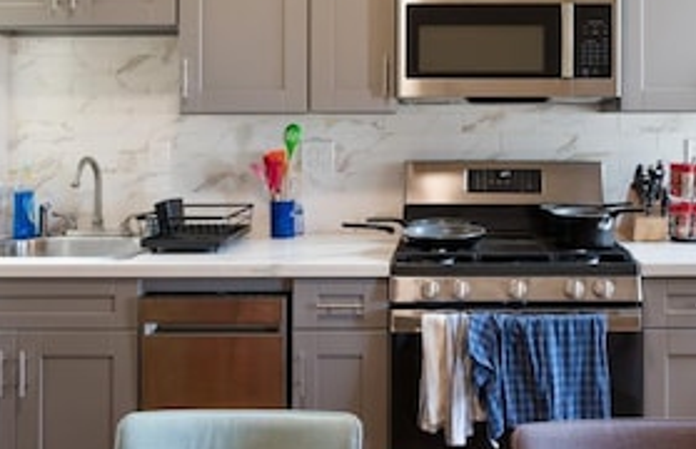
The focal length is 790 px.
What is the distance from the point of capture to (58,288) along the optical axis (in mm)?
2518

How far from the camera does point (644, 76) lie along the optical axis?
248cm

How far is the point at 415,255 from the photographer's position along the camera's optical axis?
2477 mm

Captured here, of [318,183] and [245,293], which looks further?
[318,183]

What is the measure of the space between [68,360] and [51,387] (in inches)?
3.7

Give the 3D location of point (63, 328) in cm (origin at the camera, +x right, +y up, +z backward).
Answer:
(-81, -29, -253)

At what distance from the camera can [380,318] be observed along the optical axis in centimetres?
241

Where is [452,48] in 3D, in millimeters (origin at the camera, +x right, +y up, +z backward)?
(342, 573, -2512)

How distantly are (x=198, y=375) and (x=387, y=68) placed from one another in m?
1.09

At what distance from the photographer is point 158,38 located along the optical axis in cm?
299

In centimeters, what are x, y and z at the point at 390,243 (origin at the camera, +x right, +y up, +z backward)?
(16, -6, -281)

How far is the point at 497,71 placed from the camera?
2502 mm

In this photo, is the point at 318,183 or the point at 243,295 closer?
the point at 243,295

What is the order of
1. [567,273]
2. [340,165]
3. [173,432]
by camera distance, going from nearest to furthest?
[173,432] → [567,273] → [340,165]

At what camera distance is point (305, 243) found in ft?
9.14

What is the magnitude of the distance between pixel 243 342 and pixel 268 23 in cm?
101

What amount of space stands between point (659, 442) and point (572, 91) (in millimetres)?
1405

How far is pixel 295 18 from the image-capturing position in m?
2.59

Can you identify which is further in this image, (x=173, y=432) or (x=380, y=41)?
(x=380, y=41)

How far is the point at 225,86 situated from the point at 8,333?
96 centimetres

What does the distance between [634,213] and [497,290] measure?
2.40 feet

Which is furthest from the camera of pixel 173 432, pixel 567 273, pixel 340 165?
pixel 340 165

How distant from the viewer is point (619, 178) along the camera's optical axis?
282 cm
